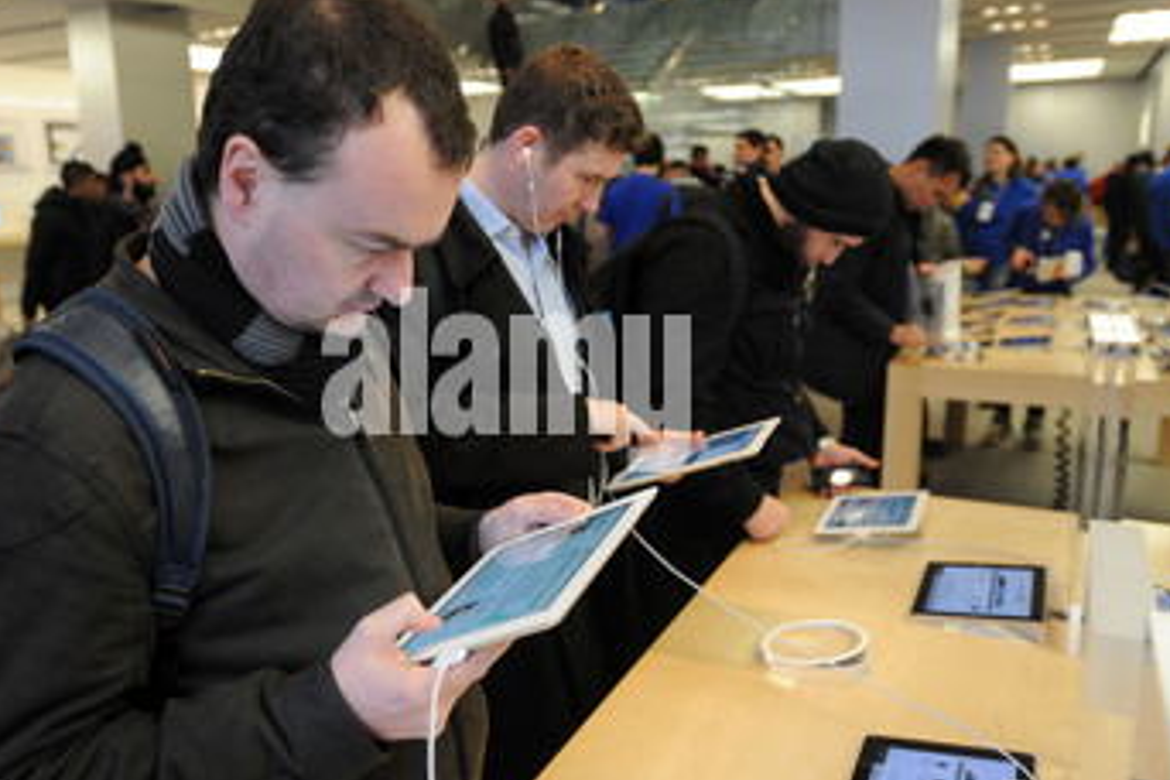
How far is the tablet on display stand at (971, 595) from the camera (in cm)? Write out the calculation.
Endpoints: (916, 590), (1046, 611)
True size ~ 21.2 cm
Size in pixels = sqrt((1046 - 916)**2 + (611 - 590)**2) = 132 px
Focal length ~ 950 px
Depth = focal length * true size / size in pixels = 950 * 21.2 / 132 = 152.6 cm
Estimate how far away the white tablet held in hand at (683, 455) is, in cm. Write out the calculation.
Endpoints: (613, 477), (770, 438)
True size ~ 27.8 cm
Size in pixels = sqrt((770 - 613)**2 + (477 - 438)**2) = 162 px
Depth = focal length * true size / size in pixels = 950 * 27.8 / 162 = 163.0 cm
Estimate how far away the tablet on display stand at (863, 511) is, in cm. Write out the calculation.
Endpoints: (818, 518), (923, 515)
True size ~ 20.4 cm
Size in pixels = sqrt((923 - 818)**2 + (518 - 515)**2) = 105 px
Depth = focal length * true size / size in pixels = 950 * 20.4 / 105 = 184.6 cm
